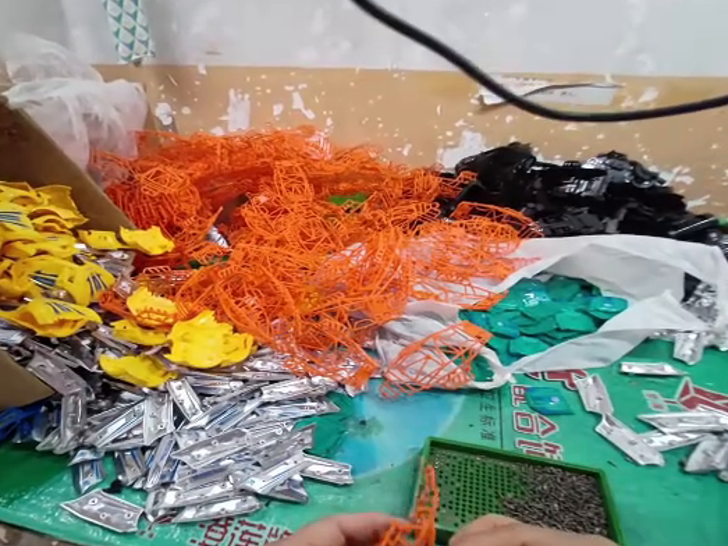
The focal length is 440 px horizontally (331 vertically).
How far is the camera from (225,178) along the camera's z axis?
2.364 ft

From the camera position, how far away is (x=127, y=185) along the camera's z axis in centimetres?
66.6

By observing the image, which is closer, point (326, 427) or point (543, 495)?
point (543, 495)

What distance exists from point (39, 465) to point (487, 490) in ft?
1.209

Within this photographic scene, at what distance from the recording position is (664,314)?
50.0cm

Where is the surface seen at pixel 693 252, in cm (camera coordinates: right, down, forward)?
(34.9, -2.7, 51.2)

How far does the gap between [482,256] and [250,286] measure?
12.14 inches

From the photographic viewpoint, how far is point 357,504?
1.053 feet

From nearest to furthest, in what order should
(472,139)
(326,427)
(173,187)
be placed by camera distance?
(326,427), (173,187), (472,139)

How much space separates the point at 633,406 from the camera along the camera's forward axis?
44.9 centimetres

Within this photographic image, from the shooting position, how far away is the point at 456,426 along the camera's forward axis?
0.409 metres

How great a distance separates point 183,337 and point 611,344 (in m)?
0.461

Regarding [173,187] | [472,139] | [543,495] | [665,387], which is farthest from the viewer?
[472,139]

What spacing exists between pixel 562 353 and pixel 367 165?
53.1 cm

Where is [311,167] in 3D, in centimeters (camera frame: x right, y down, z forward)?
(-9.3, -23.4, 76.4)

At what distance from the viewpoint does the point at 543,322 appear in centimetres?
55.0

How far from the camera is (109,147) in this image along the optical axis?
660mm

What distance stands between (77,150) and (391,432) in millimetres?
614

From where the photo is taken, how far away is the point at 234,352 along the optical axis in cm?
42.3

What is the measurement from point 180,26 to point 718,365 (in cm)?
107.2

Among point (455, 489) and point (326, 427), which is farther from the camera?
point (326, 427)

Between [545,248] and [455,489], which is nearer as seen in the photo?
[455,489]

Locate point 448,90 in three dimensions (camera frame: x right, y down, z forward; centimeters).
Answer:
(14.4, -42.4, 83.9)
